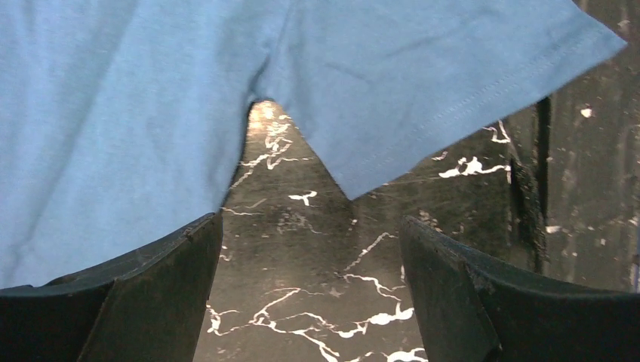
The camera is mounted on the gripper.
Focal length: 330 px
sensor-to-point at (173, 335) distance (centimetres) = 10
direct distance the point at (173, 335)–the point at (613, 204) (centimetres) = 27
the point at (581, 115) range from camera (centimetres) = 20
the point at (456, 260) or the point at (180, 188) farther away = point at (180, 188)
closer to camera (the point at (613, 204) vs the point at (162, 285)) = point at (162, 285)
true distance the point at (180, 188) to the point at (162, 285) (centimetres) = 11
spatial distance the point at (456, 260) to the point at (581, 115) (centimetres) = 18
camera depth of the point at (454, 194) (centimetres) = 21
